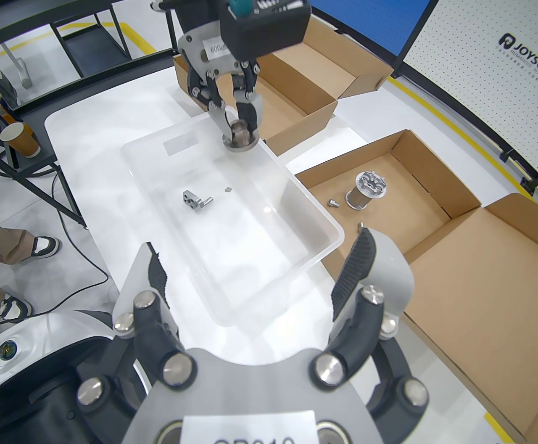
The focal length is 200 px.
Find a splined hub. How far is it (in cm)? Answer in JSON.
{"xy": [365, 191], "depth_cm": 34.9}
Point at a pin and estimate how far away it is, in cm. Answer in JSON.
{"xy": [207, 202], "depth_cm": 36.6}
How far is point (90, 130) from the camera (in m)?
0.421
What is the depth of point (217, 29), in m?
0.195
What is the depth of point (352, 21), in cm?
148.6
